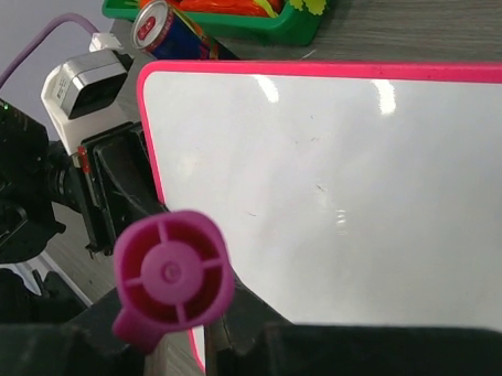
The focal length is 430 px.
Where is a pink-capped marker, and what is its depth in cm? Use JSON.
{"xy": [174, 279], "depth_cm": 6.3}
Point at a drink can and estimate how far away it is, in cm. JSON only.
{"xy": [164, 34], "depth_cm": 39.8}
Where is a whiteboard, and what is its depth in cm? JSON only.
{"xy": [381, 200], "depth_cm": 21.3}
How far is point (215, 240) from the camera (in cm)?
6.4
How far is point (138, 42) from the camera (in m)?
0.416
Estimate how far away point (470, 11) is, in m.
0.338
